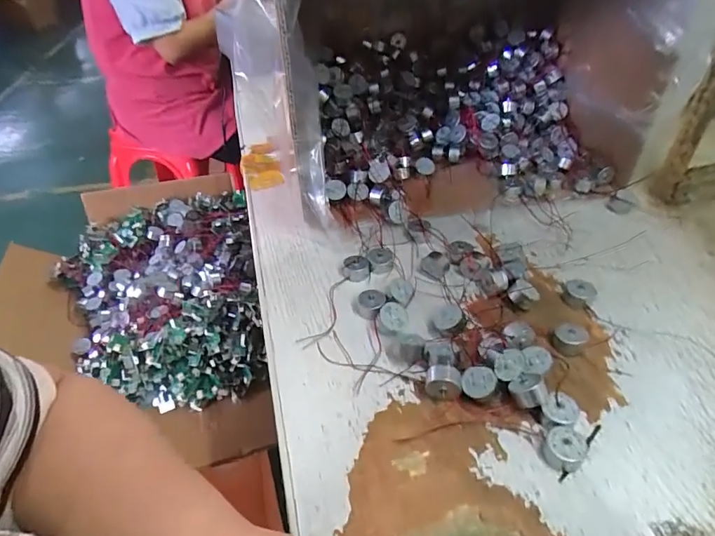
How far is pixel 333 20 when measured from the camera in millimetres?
592

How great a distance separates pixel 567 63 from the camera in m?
0.595

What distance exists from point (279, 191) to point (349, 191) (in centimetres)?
10.3

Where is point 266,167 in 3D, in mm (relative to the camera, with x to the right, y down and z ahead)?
(-120, -133, 599)

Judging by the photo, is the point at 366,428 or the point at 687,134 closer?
the point at 366,428

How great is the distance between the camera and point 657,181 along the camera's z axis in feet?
1.625

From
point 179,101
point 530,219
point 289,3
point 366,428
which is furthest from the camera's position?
point 179,101

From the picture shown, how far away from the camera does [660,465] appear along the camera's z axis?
10.98 inches

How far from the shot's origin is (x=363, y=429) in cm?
30.3

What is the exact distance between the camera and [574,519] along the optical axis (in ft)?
0.840

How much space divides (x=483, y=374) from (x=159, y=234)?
59.9 centimetres

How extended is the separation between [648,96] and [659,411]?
32.1 centimetres

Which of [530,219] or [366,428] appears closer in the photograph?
[366,428]

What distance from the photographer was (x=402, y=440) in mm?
296

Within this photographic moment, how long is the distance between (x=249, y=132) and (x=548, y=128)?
0.560 metres

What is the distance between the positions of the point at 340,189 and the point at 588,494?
0.351m

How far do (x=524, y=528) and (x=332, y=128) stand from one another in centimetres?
42.7

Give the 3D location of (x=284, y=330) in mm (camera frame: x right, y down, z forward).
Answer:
(-60, 51, 370)

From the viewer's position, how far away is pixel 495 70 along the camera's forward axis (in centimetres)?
59.5

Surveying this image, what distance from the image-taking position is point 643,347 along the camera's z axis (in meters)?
0.350

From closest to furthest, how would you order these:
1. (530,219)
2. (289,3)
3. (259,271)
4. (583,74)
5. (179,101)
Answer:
(289,3) → (259,271) → (530,219) → (583,74) → (179,101)

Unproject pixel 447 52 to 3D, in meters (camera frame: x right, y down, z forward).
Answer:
(0.131, -0.314, 0.661)

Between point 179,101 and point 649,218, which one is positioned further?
point 179,101
